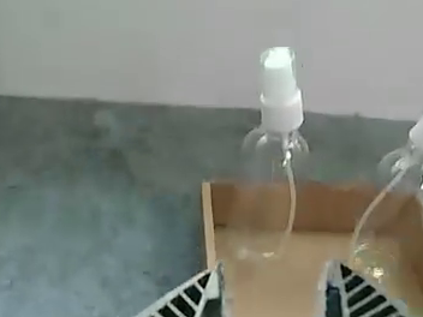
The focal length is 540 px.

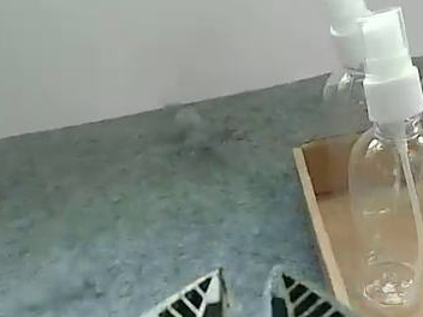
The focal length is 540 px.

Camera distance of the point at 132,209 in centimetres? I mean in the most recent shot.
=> 37.5 centimeters
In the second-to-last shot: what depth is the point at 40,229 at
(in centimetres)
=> 35.1 centimeters
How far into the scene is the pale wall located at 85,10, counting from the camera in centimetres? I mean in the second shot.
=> 43.3 centimeters
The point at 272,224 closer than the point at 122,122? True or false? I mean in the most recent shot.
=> True
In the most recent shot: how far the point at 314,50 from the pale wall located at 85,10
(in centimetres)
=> 18.4 centimeters
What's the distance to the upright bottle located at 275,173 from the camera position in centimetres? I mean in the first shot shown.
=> 30.7 centimeters
